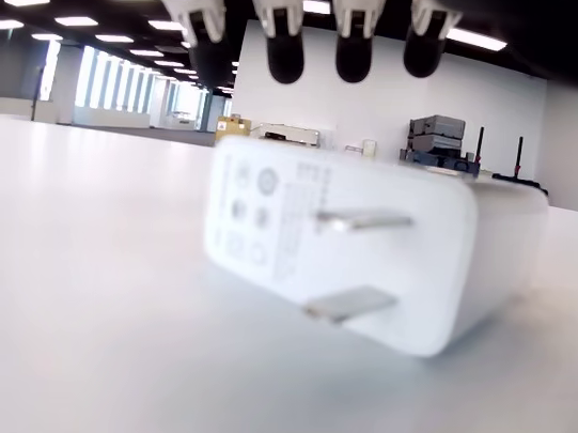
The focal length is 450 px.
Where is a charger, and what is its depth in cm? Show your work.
Position in the image: (364, 251)
Endpoints: (355, 331), (384, 162)
Size in pixels = √((384 − 355)² + (331 − 162)²) = 171 px
Actual size ≈ 2.8 cm
Distance = focal length × actual size / size in pixels = 450 × 2.8 / 171 = 7.4 cm
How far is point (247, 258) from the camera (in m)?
0.088
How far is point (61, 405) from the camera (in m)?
0.039
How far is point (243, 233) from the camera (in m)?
0.088
